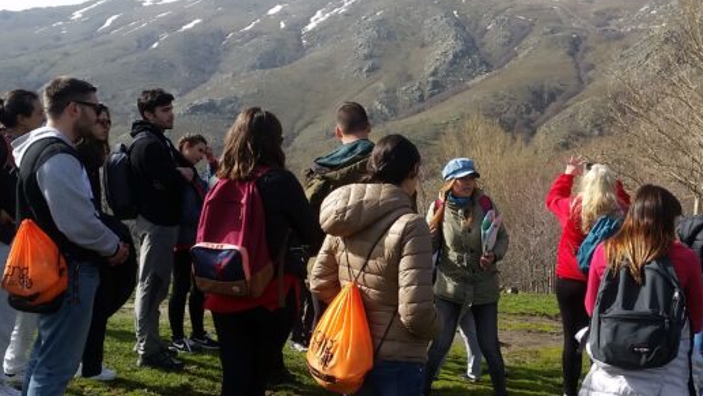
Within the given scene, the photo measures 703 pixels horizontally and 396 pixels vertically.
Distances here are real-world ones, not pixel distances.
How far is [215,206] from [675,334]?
9.10 ft

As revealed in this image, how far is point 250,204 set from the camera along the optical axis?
4.31 m

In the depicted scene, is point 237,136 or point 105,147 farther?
point 105,147

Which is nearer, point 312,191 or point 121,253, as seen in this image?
point 121,253

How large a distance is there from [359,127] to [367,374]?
8.16 ft

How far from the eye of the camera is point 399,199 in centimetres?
386

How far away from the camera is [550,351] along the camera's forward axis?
36.0 feet

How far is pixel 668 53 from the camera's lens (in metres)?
31.8

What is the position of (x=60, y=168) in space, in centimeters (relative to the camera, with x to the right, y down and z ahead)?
(-174, -18, 443)

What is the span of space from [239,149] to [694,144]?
3252 centimetres

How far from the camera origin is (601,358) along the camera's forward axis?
399 centimetres

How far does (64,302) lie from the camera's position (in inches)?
181

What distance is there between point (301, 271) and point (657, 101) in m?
32.4

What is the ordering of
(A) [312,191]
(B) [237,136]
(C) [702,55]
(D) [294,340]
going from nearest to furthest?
(B) [237,136], (A) [312,191], (D) [294,340], (C) [702,55]

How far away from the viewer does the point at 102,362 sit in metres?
7.26

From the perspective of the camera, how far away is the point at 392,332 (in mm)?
3836

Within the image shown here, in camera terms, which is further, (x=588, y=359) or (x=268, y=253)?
(x=588, y=359)

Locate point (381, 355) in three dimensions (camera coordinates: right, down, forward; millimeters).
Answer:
(163, 839, 3820)

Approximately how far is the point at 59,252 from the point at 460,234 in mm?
3276

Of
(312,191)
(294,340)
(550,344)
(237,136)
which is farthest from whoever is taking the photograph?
(550,344)

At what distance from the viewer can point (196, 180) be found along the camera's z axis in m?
7.02

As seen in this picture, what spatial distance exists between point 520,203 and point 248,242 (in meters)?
51.3

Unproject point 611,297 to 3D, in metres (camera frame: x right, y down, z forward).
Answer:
(1.51, 0.58, 4.04)
